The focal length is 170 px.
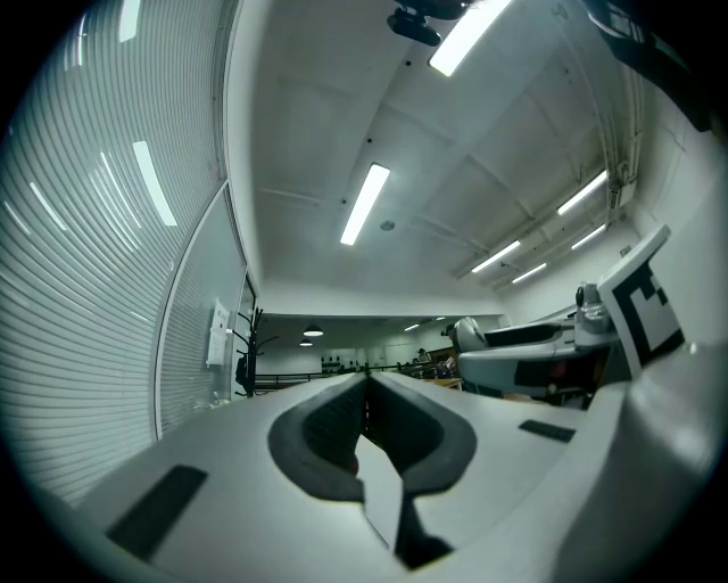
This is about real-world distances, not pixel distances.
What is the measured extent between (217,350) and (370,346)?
456.8 centimetres

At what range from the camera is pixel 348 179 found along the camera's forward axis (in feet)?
7.24

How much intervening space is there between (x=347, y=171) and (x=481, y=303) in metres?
5.35

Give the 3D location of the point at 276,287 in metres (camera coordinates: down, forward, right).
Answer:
(-0.051, 2.804, -1.544)

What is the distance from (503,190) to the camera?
2400 millimetres

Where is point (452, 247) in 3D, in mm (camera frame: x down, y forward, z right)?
(-1043, 3853, 2117)

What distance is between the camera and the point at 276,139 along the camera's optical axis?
1496mm

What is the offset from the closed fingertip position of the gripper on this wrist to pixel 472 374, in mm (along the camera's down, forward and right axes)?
(15, 9, 80)

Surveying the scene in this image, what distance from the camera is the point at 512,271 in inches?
181.27

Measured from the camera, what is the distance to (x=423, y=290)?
4.10m

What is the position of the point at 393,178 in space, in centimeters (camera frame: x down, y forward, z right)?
(-166.3, 225.7, 41.0)

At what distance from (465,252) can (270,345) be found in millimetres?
6069

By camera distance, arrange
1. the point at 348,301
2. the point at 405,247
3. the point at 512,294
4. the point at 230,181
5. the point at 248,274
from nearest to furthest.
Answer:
the point at 230,181 → the point at 248,274 → the point at 348,301 → the point at 405,247 → the point at 512,294

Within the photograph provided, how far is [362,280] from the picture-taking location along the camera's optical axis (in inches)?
139.44

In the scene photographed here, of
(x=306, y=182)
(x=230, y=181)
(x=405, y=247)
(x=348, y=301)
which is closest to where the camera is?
(x=230, y=181)

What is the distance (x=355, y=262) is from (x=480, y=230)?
2951 mm

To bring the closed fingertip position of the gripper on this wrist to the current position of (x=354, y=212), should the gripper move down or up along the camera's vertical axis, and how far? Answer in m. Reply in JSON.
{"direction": "up", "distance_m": 0.938}

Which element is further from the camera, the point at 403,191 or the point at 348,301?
the point at 348,301

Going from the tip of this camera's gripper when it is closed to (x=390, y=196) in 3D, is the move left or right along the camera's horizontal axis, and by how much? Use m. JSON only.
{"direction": "right", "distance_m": 0.403}

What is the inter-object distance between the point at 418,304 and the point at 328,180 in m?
3.09

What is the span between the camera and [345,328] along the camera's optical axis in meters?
5.24

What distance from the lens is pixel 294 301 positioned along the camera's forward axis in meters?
2.84

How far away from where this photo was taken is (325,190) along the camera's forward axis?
227.8cm

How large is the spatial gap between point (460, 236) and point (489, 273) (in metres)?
2.39

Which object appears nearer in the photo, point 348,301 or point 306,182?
point 306,182

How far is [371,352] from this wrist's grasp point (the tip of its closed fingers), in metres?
5.33

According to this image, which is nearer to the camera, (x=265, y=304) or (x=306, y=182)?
(x=306, y=182)
